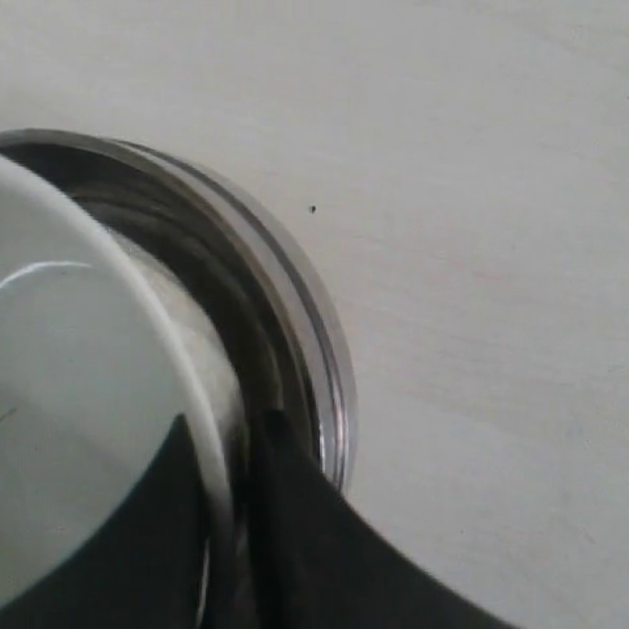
- Tell me the sideways distance I'd have to cover to line up with the white bowl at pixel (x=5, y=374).
- I'd say 56 mm to the left.
- How far to go forward till I'm level with the white bowl?
- Something like 45 mm.
